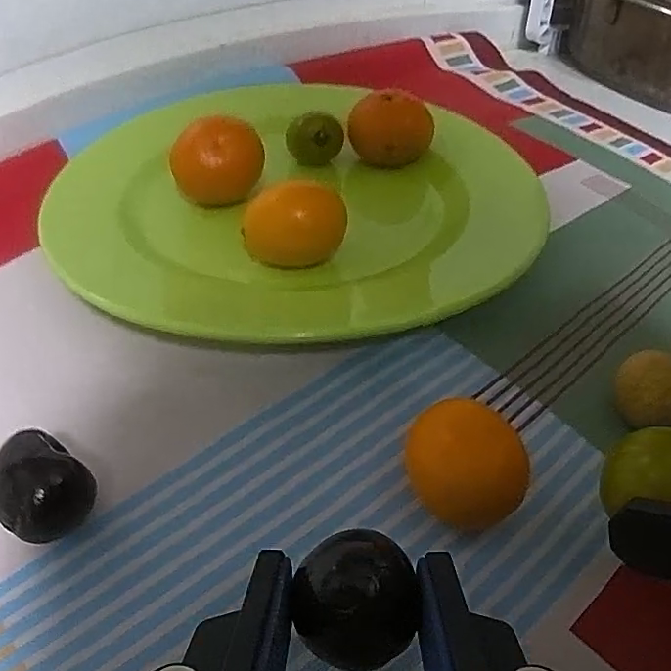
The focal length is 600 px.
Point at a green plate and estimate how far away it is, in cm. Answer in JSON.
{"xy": [458, 262], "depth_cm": 21.3}
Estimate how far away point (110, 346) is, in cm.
19.5
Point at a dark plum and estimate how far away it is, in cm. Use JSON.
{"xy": [354, 599], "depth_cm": 10.7}
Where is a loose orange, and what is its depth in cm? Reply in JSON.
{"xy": [466, 461], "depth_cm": 14.2}
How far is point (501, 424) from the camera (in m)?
0.150
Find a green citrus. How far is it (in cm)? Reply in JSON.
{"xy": [653, 469], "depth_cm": 12.9}
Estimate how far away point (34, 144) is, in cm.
26.6
